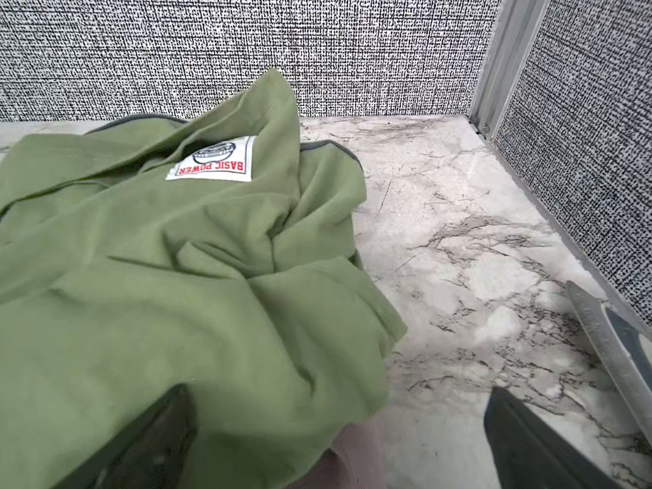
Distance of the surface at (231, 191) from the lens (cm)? 14.1 cm.
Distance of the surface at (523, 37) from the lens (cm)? 36.2 cm.
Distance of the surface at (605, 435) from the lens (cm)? 16.1 cm.
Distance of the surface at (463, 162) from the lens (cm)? 33.2 cm.
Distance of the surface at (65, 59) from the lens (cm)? 38.2 cm.
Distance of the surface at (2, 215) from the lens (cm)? 16.0 cm.
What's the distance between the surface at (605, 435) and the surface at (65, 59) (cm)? 60.6 cm.
